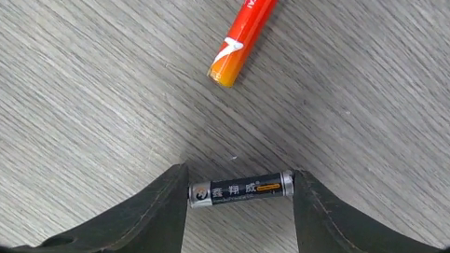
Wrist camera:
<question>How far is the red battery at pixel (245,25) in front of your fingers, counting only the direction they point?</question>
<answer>approx. 28 mm</answer>
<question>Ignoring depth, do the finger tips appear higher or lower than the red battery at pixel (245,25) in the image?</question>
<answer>lower</answer>
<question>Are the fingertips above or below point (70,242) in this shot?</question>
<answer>above</answer>
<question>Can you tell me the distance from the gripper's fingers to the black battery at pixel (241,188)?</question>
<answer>approx. 6 mm</answer>
